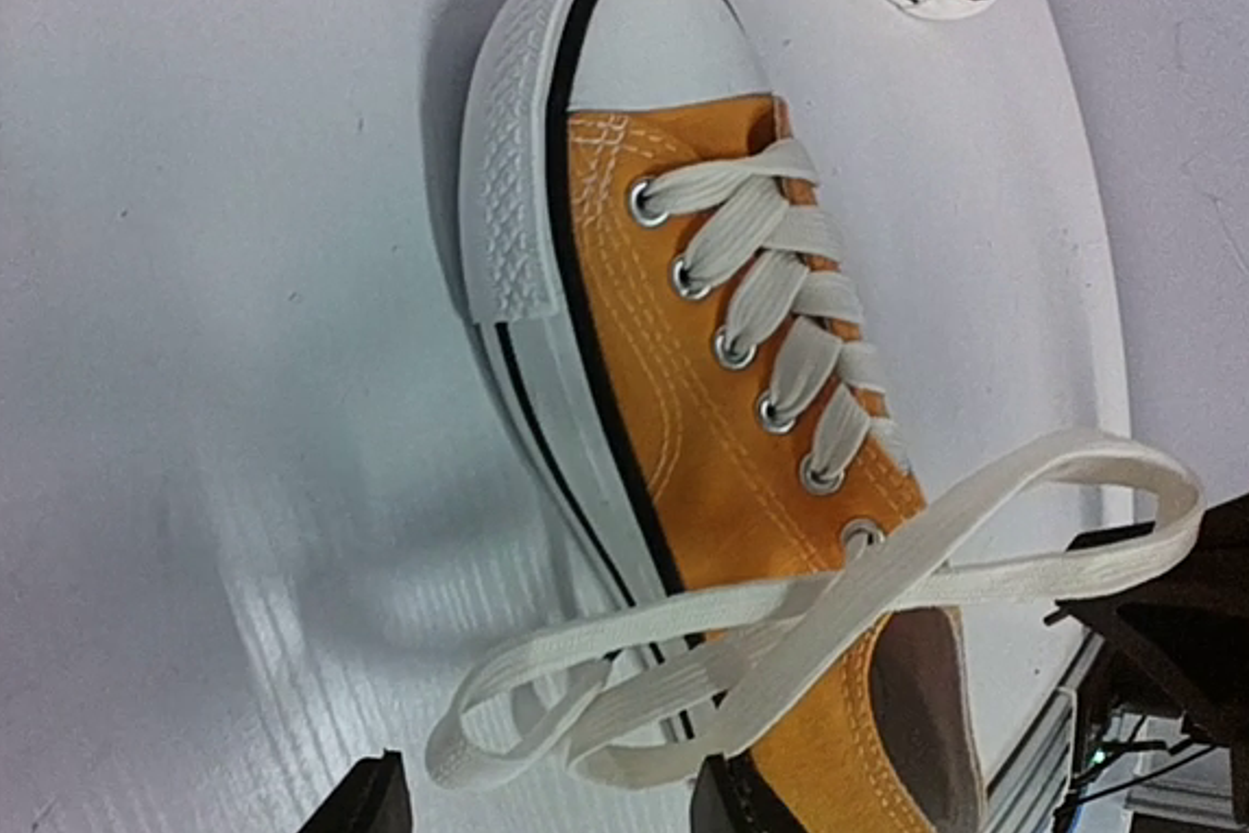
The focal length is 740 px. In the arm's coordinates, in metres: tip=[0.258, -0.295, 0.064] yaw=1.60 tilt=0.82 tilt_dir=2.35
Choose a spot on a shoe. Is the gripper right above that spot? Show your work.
Shoe: at (663, 304)
Going straight down, the gripper lands at: (374, 680)
Gap right in the image ≈ 0.044 m
Gap up in the image ≈ 0.077 m
Image right, in the arm's axes = (cos(yaw), sin(yaw)) = (cos(1.60), sin(1.60)) = (-0.029, 1.000)
Image up, in the arm's axes = (-sin(yaw), cos(yaw)) = (-1.000, -0.029)
Move = gap right · image right + gap up · image up = 0.044 · (-0.029, 1.000) + 0.077 · (-1.000, -0.029) = (-0.078, 0.042) m
New position = tip + move = (0.258, -0.295) + (-0.078, 0.042) = (0.180, -0.253) m
Distance to move = √((-0.078)² + 0.042²) = 0.089 m
Lined up (within 0.02 m)? 0.089 ≥ 0.02, so no
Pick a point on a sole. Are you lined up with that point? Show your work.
Sole: at (524, 282)
Going straight down, the gripper lands at: (374, 680)
Gap right in the image ≈ 0.020 m
Gap up in the image ≈ 0.080 m
Image right, in the arm's axes = (cos(yaw), sin(yaw)) = (cos(1.60), sin(1.60)) = (-0.029, 1.000)
Image up, in the arm's axes = (-sin(yaw), cos(yaw)) = (-1.000, -0.029)
Move = gap right · image right + gap up · image up = 0.020 · (-0.029, 1.000) + 0.080 · (-1.000, -0.029) = (-0.081, 0.018) m
New position = tip + move = (0.258, -0.295) + (-0.081, 0.018) = (0.177, -0.277) m
Distance to move = √((-0.081)² + 0.018²) = 0.083 m
Lined up (within 0.02 m)? 0.083 ≥ 0.02, so no
